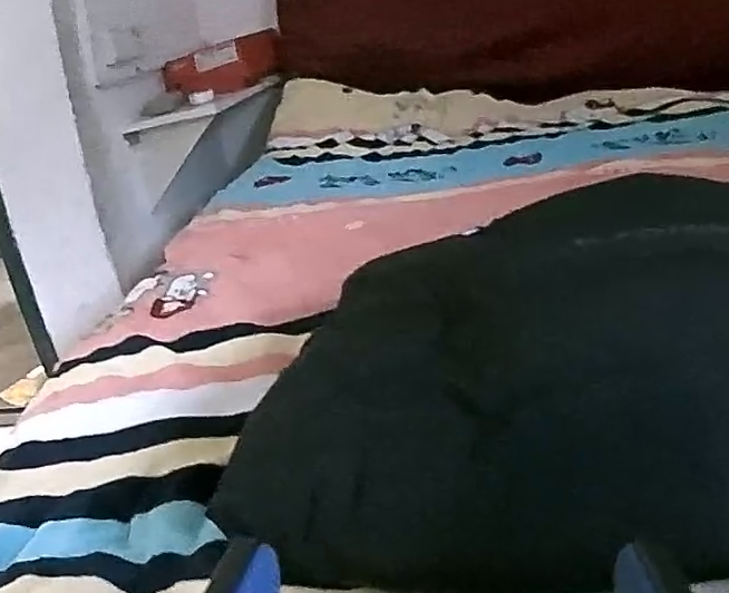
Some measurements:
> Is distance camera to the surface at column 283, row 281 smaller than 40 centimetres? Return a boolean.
False
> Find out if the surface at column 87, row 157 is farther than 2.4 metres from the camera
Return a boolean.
False
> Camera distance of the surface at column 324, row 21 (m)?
Approx. 1.719 metres
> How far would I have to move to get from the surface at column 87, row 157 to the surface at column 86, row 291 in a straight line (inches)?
Approx. 12.0 inches
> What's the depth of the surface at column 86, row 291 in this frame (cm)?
Approx. 148.1 centimetres
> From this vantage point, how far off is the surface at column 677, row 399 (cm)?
Approx. 28.0 centimetres
